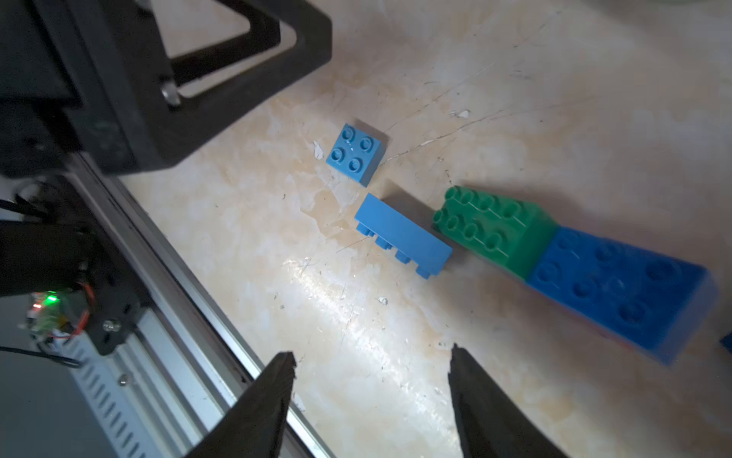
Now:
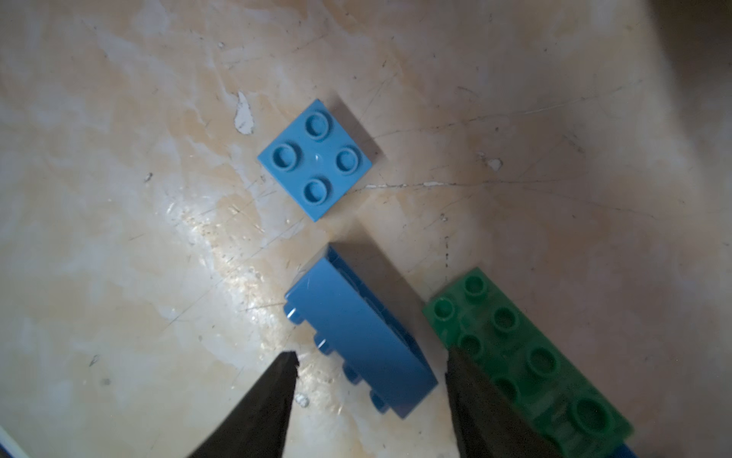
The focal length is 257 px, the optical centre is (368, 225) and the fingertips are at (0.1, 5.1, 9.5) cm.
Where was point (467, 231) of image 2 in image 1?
[459, 161]
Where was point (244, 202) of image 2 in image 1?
[326, 192]
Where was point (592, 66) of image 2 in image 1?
[513, 25]
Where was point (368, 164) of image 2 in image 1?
[378, 142]
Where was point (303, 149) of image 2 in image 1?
[344, 148]
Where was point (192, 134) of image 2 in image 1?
[298, 169]
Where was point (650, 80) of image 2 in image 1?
[565, 8]
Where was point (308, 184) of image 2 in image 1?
[350, 162]
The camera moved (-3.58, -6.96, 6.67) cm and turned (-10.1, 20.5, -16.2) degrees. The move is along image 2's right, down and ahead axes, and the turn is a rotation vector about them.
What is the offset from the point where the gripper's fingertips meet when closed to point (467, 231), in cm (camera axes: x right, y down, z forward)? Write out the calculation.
Match in image 1: (459, 161)
Lens distortion: small, but non-square pixels can throw off triangulation
Depth by eye ≈ 12.8 cm
Right of the camera = (x - centre x) * depth / focal length = (467 - 368) * 12.8 / 257 = 4.9 cm
Down from the camera = (y - centre y) * depth / focal length = (231 - 225) * 12.8 / 257 = 0.3 cm
Offset = (right, down, depth) - fingertips = (4.9, 0.3, 12.8) - (0.1, 5.1, 9.5) = (4.8, -4.8, 3.3) cm
Is that point where the fingertips would close? no
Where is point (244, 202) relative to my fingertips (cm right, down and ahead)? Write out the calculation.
Match in image 1: (326, 192)
Lens distortion: small
Corrected for the turn = (326, 192) rotated by (10.1, -20.5, 16.2) degrees = (238, 110)
Shift in y = 110 - 202 = -92 px
Pixels from centre = 110 - 225 = -115 px
Depth = (focal length * move down - pixels from centre * move ahead) / shift = (257 * (-6.96) - (-115) * 6.67) / (-92) = (-1788.72 - (-767.05)) / (-92) = -1021.67 / (-92) = 11.1 cm
Right of the camera = (x - centre x) * depth / focal length = (244 - 368) * 11.1 / 257 = -5.4 cm
Down from the camera = (y - centre y) * depth / focal length = (202 - 225) * 11.1 / 257 = -1.0 cm
Offset = (right, down, depth) - fingertips = (-5.4, -1.0, 11.1) - (0.1, 5.1, 9.5) = (-5.5, -6.1, 1.6) cm
Is that point where the fingertips would close? no
